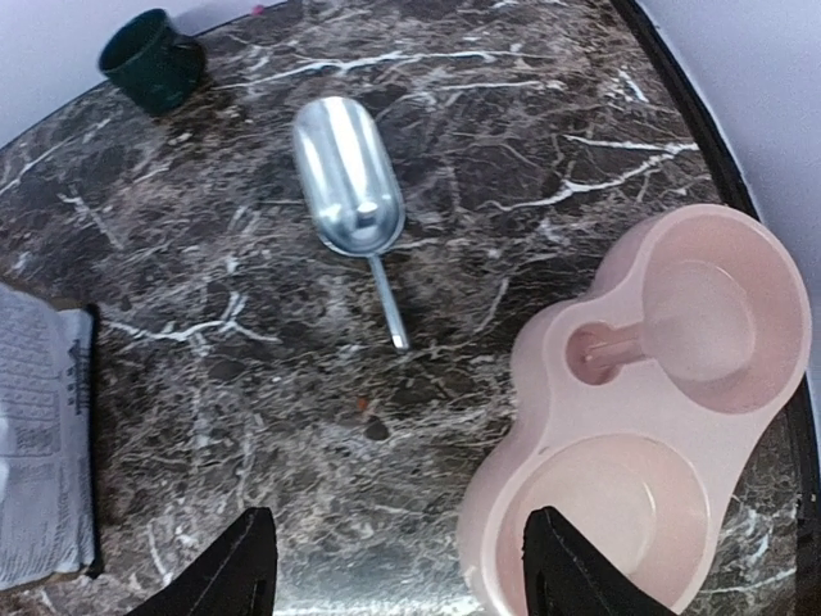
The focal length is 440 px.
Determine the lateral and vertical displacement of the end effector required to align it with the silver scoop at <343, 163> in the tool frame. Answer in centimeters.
Move the gripper 3.7 cm left and 5.4 cm up.

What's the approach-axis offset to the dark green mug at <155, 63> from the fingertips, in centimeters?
33.4 cm along the approach axis.

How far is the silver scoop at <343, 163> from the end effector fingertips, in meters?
I'd put it at 0.234 m.

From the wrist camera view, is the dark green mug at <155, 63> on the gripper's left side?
Yes

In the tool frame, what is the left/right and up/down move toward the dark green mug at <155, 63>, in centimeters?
Shift 23.2 cm left and 15.5 cm up.

